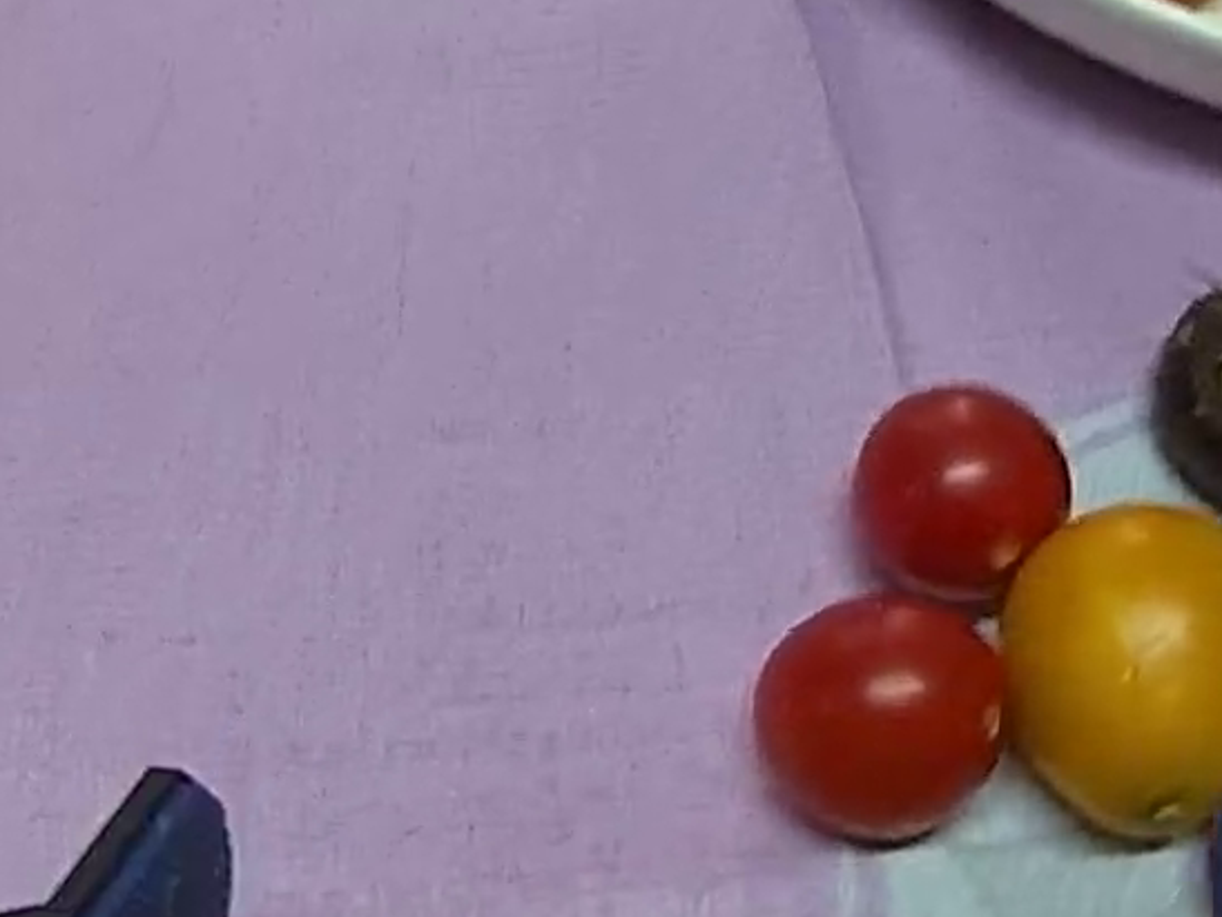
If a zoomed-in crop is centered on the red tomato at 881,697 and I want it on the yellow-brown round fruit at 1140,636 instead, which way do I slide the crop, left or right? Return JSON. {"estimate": "right"}
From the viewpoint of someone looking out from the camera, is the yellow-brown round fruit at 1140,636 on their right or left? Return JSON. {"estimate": "right"}
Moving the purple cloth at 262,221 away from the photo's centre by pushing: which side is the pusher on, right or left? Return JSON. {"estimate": "right"}
